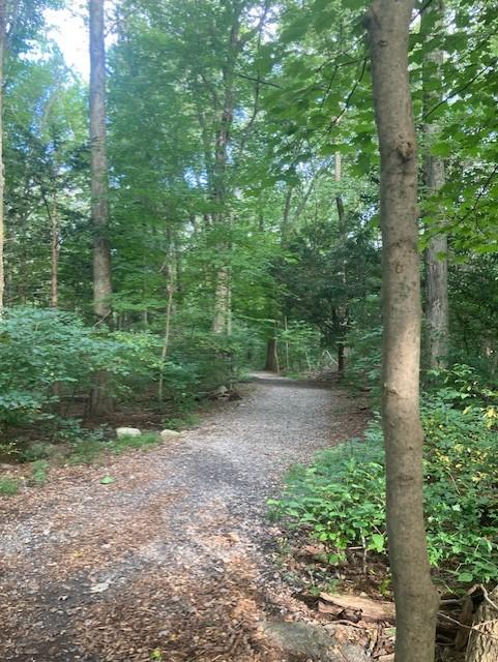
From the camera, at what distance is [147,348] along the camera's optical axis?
8.69m

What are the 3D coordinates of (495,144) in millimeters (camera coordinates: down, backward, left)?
(-1322, -3209, -1743)

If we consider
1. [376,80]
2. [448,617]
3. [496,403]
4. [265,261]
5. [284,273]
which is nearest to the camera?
[376,80]

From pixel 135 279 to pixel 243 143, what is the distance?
6.38 m

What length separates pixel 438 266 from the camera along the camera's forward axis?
8422mm

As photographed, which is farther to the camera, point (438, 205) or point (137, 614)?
point (438, 205)

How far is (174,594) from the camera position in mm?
3211

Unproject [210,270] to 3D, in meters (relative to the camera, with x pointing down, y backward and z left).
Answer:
(-1.37, -10.26, 0.87)

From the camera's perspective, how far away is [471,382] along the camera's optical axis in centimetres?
696

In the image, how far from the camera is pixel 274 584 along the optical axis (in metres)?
3.31

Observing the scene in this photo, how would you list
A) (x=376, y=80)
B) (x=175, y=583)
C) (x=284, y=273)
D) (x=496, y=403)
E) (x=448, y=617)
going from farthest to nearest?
(x=284, y=273), (x=496, y=403), (x=175, y=583), (x=448, y=617), (x=376, y=80)

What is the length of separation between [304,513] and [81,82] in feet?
63.9

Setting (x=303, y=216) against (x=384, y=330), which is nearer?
(x=384, y=330)

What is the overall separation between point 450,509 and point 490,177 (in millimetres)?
2564

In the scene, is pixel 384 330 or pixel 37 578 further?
pixel 37 578

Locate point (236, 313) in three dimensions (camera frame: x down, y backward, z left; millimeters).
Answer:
(-504, -13391, 367)

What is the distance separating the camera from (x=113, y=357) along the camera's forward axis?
22.9ft

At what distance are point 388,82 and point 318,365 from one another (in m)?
22.9

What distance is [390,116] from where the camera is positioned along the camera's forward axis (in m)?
1.62

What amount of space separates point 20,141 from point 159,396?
5.79 metres

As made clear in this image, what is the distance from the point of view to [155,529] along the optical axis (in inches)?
167

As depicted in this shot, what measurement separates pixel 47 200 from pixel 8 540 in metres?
6.86

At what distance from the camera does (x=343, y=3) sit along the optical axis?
2143 mm
